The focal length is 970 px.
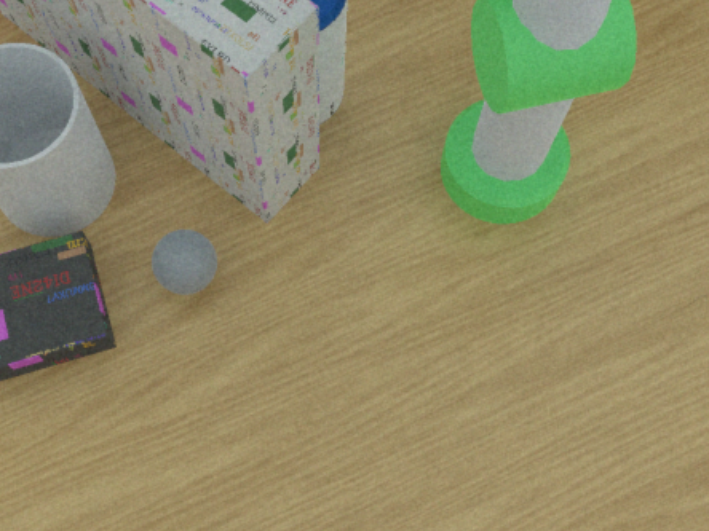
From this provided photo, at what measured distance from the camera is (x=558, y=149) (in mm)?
647

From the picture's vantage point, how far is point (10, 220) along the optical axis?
654mm

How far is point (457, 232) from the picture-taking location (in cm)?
66.2

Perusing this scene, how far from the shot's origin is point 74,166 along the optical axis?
1.934 ft

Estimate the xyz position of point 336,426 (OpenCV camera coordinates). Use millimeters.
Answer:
(-12, 103, 614)

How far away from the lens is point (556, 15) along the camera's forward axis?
19.00 inches

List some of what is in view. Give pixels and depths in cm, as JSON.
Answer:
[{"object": "ball", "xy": [184, 262], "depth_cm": 60.5}, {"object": "box", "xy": [32, 308], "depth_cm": 60.6}]

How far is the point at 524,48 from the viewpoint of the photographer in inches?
19.68

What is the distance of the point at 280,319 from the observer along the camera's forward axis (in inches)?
25.09

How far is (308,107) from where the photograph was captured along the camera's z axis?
584mm
